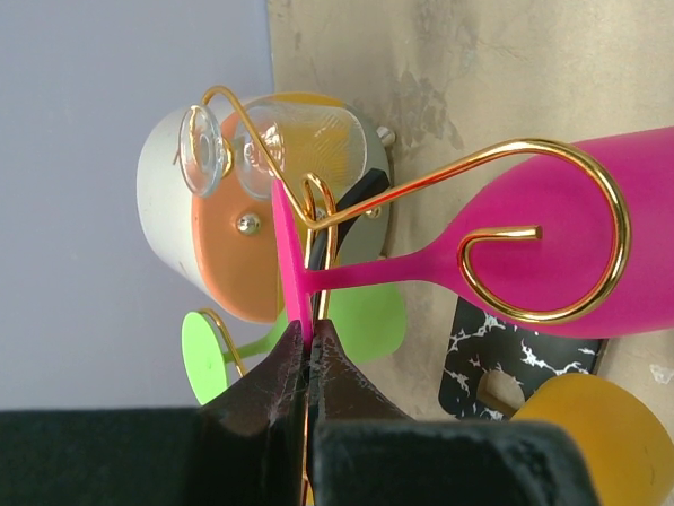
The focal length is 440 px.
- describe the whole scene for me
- A gold wire rack with curled ends holds pink, green and clear stemmed glasses, and the dark gripper jaws reach in from the bottom edge. Behind it are a rounded white and orange object, a black marbled board with a cutout and a yellow rounded item on a stained beige surface. A plain bluish-grey area fills the left side, and the view looks turned sideways.
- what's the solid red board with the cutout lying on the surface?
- It's not red, it's black with white marble-like veining.
- Can you see whether the spot at (443, 357) or the point at (162, 195) is farther from the camera?
- The spot at (443, 357).
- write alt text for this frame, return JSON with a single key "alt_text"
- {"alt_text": "Dark gripper jaws in front of a gold wire rack holding colourful stemmed glasses, with other items on a worn beige surface behind."}
- Distance from camera to the spot at (490, 244): does it exceed 9 centimeters? (Y/N)
- Y.
